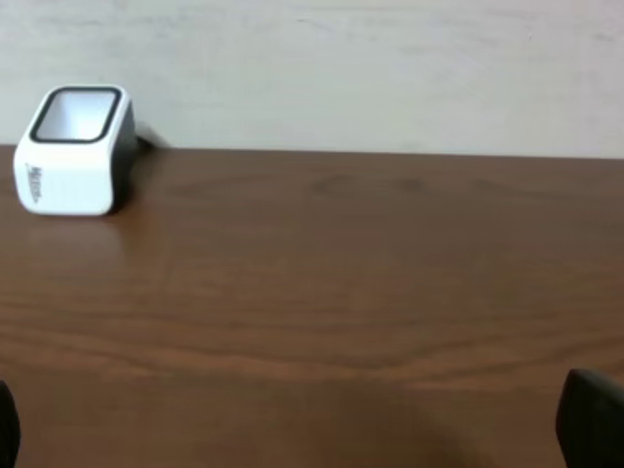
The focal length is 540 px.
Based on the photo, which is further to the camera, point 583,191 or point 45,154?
point 583,191

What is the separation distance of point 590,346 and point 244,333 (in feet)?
0.73

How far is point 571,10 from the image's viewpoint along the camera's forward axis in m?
0.53

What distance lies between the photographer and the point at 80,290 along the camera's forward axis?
0.39m

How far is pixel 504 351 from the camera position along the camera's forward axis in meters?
0.35

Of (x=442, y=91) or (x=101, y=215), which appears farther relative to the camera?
(x=442, y=91)

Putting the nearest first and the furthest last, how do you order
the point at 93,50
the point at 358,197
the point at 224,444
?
the point at 224,444 < the point at 358,197 < the point at 93,50

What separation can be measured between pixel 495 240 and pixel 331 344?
19.0cm

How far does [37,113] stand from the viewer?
18.93 inches

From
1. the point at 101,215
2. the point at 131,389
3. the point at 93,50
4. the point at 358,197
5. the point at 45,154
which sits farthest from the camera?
the point at 93,50

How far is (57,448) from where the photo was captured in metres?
0.27

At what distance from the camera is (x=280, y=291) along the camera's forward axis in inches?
15.40

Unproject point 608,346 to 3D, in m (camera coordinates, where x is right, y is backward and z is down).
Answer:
(0.188, -0.353, 0.072)

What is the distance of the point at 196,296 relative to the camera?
38.3 cm

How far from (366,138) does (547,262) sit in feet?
0.81

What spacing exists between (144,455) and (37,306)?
159 mm

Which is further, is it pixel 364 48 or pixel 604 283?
pixel 364 48

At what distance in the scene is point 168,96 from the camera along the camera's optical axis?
581 millimetres

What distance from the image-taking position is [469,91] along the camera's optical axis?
571mm

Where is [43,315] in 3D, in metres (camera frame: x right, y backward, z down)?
(-0.187, -0.362, 0.057)

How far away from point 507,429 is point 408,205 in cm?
24.9

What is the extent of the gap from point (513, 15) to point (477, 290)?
29.5cm

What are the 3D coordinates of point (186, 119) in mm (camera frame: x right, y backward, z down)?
(-142, -594, -128)
